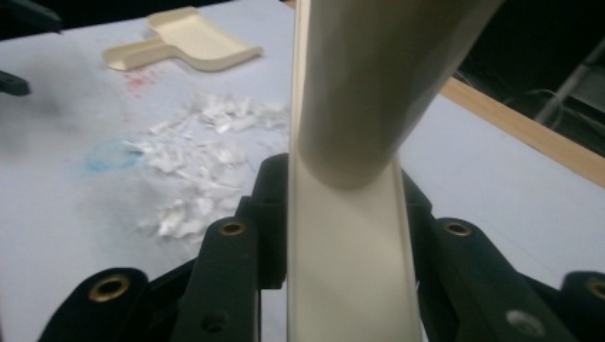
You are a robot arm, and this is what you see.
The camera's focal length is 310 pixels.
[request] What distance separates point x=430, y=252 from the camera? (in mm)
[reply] 73 millimetres.
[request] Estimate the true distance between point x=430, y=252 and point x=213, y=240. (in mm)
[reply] 50 millimetres.
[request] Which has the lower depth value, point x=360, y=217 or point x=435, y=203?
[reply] Point x=360, y=217.
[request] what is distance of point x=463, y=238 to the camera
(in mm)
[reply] 69 millimetres.
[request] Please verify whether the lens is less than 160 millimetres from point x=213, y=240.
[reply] Yes.
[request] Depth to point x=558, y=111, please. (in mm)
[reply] 1367 millimetres.
